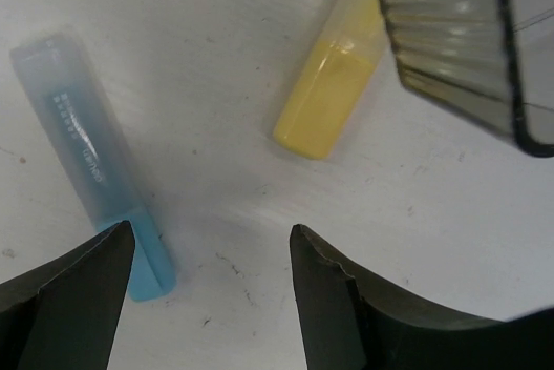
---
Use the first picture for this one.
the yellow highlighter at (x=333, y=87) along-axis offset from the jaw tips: 4.1 cm
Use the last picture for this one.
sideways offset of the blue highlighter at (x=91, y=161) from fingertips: Left 4.7 cm
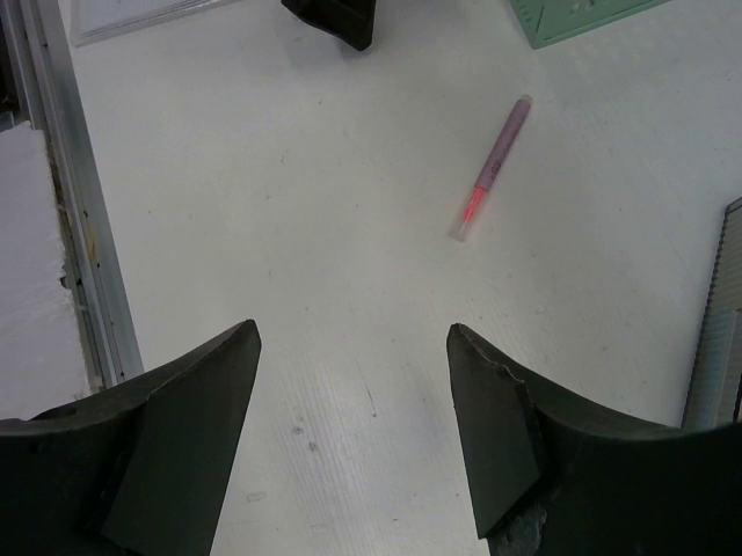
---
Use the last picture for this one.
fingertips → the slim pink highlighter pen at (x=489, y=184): 22.3 cm
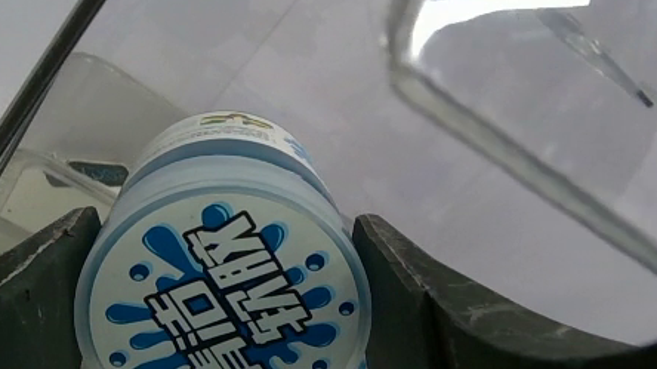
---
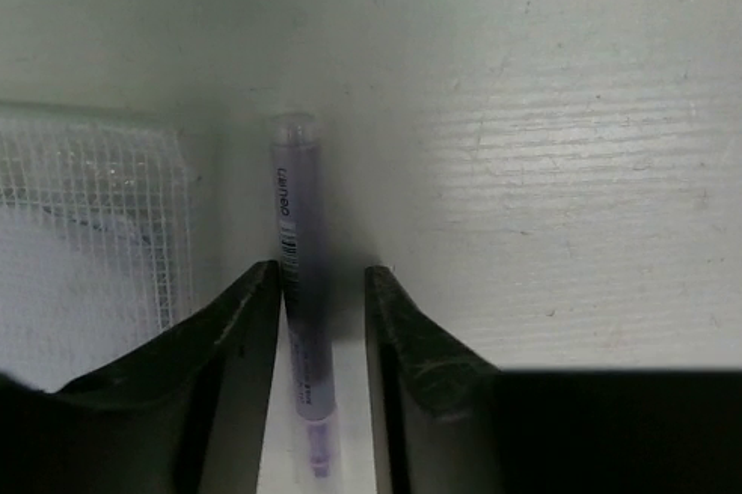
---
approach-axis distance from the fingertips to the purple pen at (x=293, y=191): 1.0 cm
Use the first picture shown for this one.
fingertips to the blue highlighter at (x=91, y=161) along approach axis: 2.8 cm
